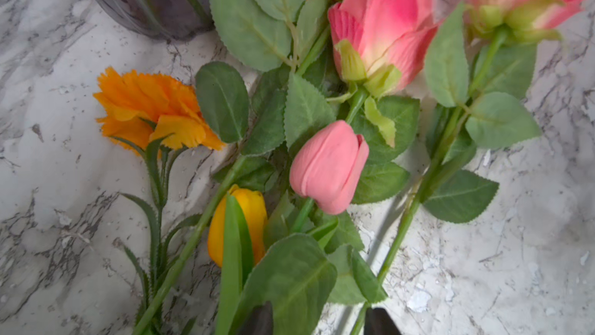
[request] With x growing to the right, is centre_x minus the marigold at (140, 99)'s x greater than zero?
[reply] Yes.
[request] Suppose a robot drags the marigold a little to the right. Relative to the image, is that away from the centre or toward the centre?
[reply] Toward the centre.
